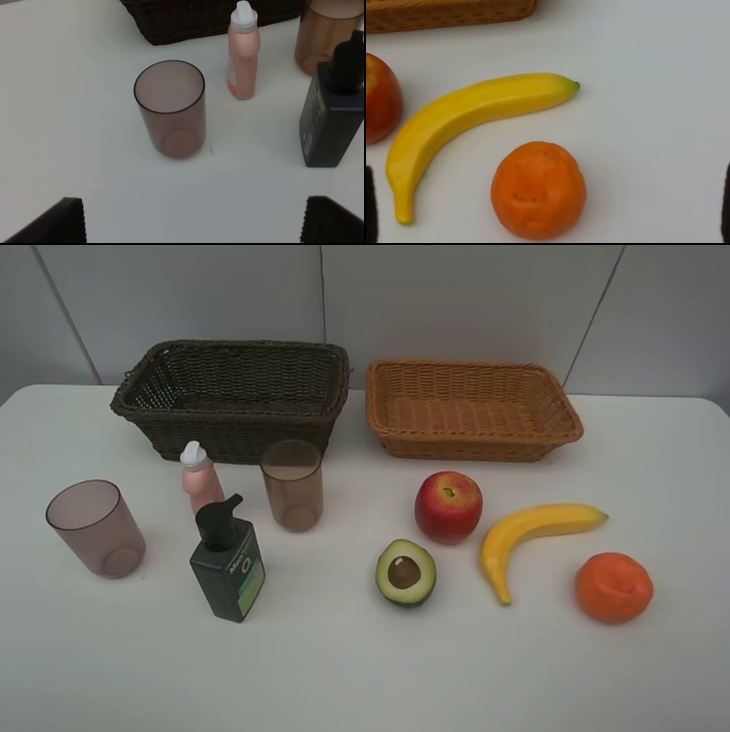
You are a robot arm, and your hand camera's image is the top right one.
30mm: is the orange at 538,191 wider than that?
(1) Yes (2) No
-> 1
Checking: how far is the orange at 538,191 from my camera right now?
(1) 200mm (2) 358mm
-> 2
